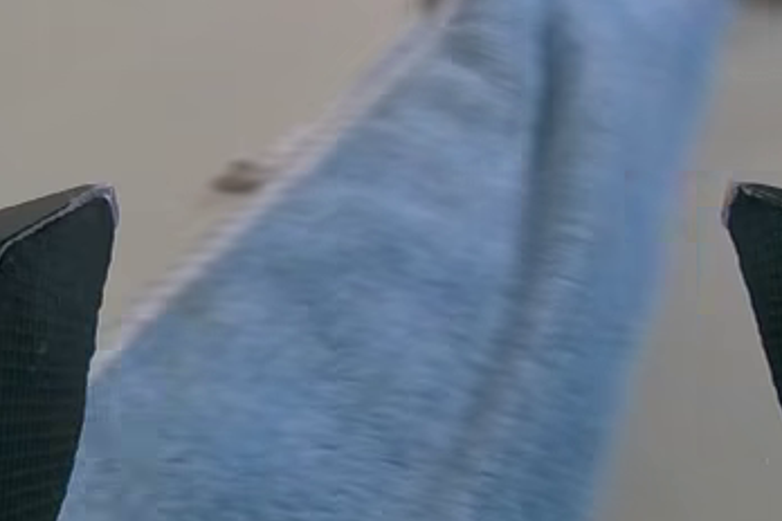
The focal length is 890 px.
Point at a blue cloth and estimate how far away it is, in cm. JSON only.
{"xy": [340, 459], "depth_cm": 17.7}
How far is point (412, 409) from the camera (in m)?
0.19
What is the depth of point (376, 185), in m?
0.25
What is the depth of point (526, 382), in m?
0.19
